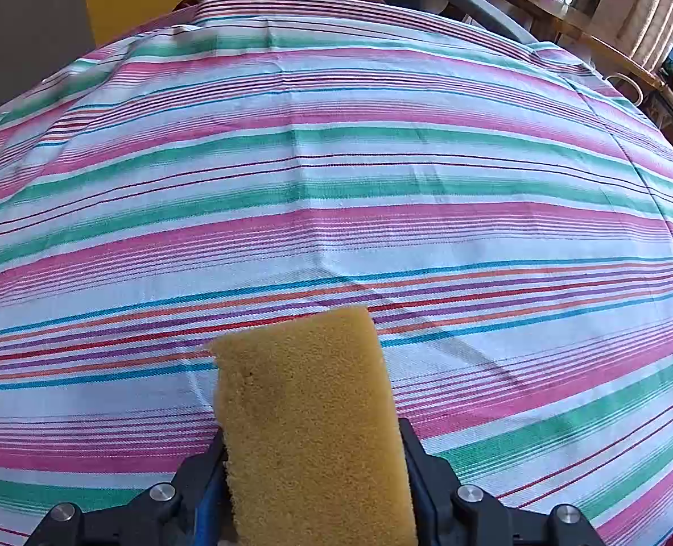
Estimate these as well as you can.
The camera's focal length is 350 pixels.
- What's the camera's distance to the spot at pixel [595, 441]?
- It's roughly 5 inches from the lens.
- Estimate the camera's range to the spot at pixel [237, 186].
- I'd estimate 7 inches.
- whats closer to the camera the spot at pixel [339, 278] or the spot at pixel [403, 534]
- The spot at pixel [403, 534], it seems.
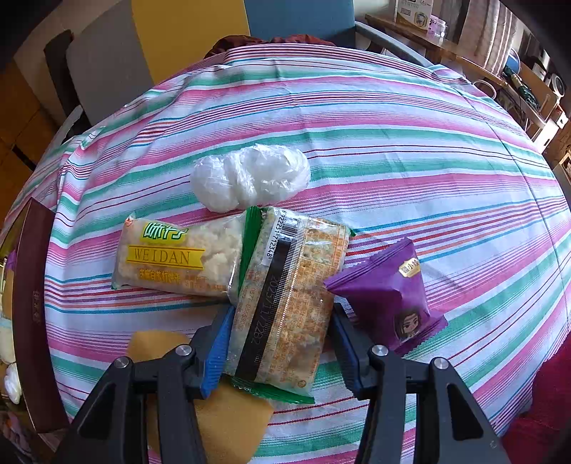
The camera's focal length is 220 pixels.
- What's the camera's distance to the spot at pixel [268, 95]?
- It's roughly 8 inches from the lens.
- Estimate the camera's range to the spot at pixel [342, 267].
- I'd estimate 5 inches.
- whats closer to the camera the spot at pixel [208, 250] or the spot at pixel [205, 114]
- The spot at pixel [208, 250], it seems.
